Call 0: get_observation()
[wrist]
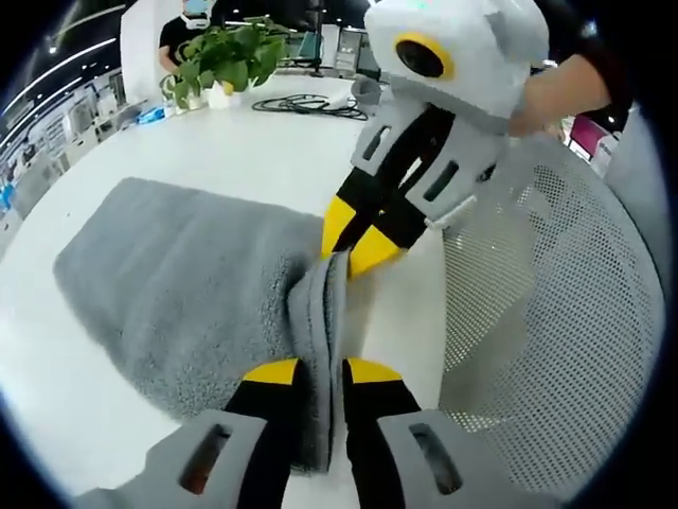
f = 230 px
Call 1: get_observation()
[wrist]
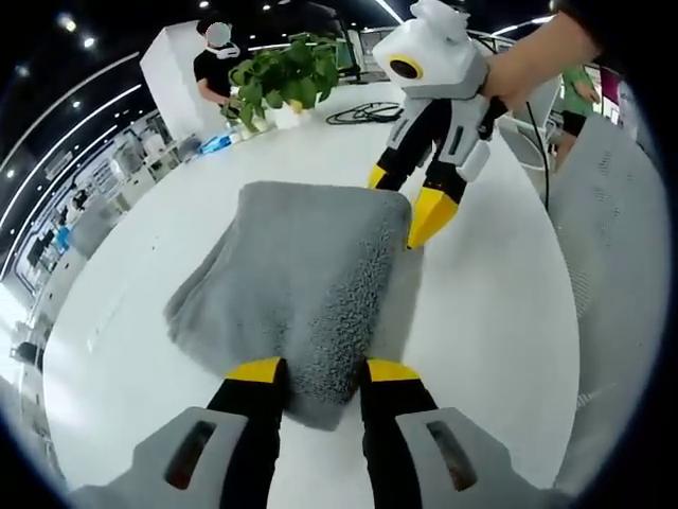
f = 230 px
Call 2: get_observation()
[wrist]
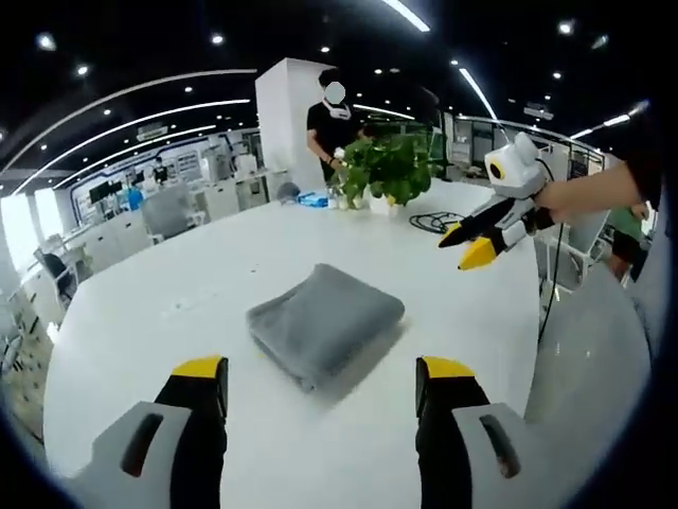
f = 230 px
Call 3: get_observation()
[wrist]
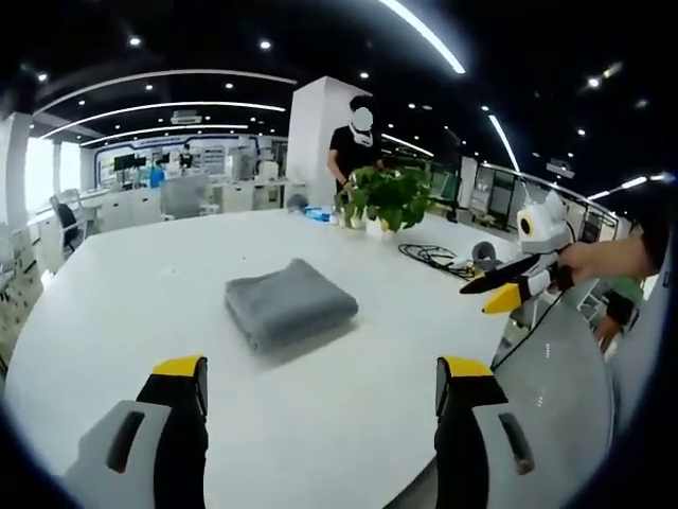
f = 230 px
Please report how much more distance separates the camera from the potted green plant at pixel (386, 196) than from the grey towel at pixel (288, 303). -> Around 17.2in deeper.
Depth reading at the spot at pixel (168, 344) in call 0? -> About 4.3in.
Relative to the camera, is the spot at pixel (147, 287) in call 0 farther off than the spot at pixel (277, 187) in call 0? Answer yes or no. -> no
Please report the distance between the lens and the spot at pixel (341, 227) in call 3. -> Close to 39.0in.
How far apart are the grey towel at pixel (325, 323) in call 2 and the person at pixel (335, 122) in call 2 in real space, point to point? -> They're about 64.8in apart.
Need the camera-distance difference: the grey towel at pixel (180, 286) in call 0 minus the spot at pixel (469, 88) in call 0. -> Just about 2.9in.
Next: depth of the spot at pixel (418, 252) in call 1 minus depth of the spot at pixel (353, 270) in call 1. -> My estimate is 1.6in.
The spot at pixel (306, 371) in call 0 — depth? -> Roughly 4.4in.
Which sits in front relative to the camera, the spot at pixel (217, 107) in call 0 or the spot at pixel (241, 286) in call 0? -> The spot at pixel (241, 286) in call 0 is nearer.
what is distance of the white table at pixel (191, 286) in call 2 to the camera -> Somewhere near 18.6in.
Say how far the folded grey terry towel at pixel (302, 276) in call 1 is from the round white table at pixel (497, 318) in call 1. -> About 6.0in apart.
